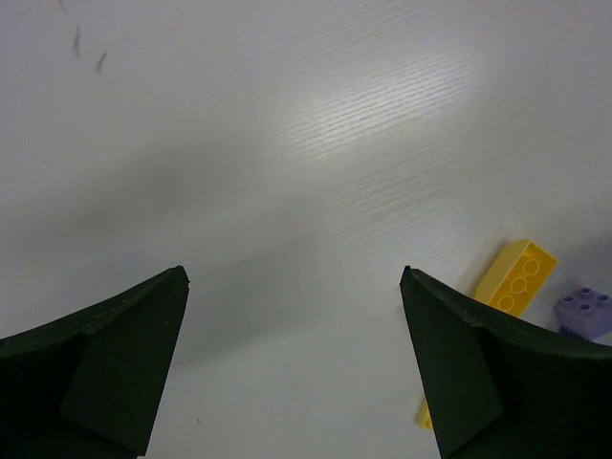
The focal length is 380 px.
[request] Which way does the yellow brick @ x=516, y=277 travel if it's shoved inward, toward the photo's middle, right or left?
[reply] left
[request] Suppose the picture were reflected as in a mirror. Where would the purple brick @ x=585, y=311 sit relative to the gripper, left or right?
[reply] left
